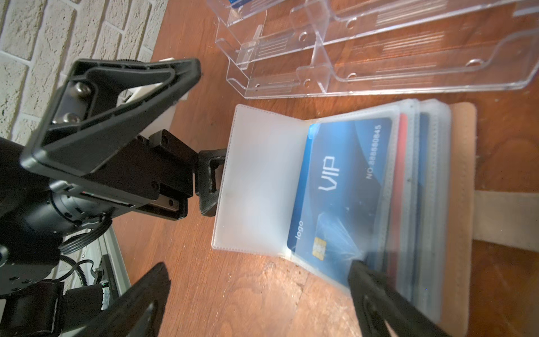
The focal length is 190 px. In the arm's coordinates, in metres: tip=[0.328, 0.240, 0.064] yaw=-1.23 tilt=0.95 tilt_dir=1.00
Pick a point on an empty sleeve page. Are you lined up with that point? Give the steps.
Empty sleeve page: pixel (256, 181)
Where the gripper would land if it went straight down: (296, 261)
Error right in the image: about -0.019 m
Error up in the image: about 0.047 m
Image right, in the arm's axes = (cos(yaw), sin(yaw)) = (cos(-1.23), sin(-1.23)) = (0.334, -0.942)
Image up, in the arm's axes = (-sin(yaw), cos(yaw)) = (0.942, 0.334)
Move = error right * image right + error up * image up = -0.019 * (0.334, -0.942) + 0.047 * (0.942, 0.334) = (0.038, 0.034) m
New position = tip + move = (0.328, 0.240) + (0.038, 0.034) = (0.366, 0.274) m
Distance to move = sqrt(0.038^2 + 0.034^2) = 0.051 m
Lined up (within 0.02 m)? 0.051 >= 0.02, so no
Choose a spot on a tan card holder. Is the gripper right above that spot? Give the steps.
Tan card holder: pixel (464, 175)
Where the gripper would land if it went straight down: (296, 261)
Error right in the image: about 0.084 m
Error up in the image: about 0.045 m
Image right, in the arm's axes = (cos(yaw), sin(yaw)) = (cos(-1.23), sin(-1.23)) = (0.334, -0.942)
Image up, in the arm's axes = (-sin(yaw), cos(yaw)) = (0.942, 0.334)
Move = error right * image right + error up * image up = 0.084 * (0.334, -0.942) + 0.045 * (0.942, 0.334) = (0.070, -0.064) m
New position = tip + move = (0.328, 0.240) + (0.070, -0.064) = (0.398, 0.176) m
Distance to move = sqrt(0.070^2 + (-0.064)^2) = 0.095 m
Lined up (within 0.02 m)? 0.095 >= 0.02, so no
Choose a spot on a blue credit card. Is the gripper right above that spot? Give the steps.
Blue credit card: pixel (344, 187)
Where the gripper would land if it went straight down: (296, 261)
Error right in the image: about 0.036 m
Error up in the image: about 0.040 m
Image right, in the arm's axes = (cos(yaw), sin(yaw)) = (cos(-1.23), sin(-1.23)) = (0.334, -0.942)
Image up, in the arm's axes = (-sin(yaw), cos(yaw)) = (0.942, 0.334)
Move = error right * image right + error up * image up = 0.036 * (0.334, -0.942) + 0.040 * (0.942, 0.334) = (0.050, -0.021) m
New position = tip + move = (0.328, 0.240) + (0.050, -0.021) = (0.378, 0.219) m
Distance to move = sqrt(0.050^2 + (-0.021)^2) = 0.054 m
Lined up (within 0.02 m)? 0.054 >= 0.02, so no
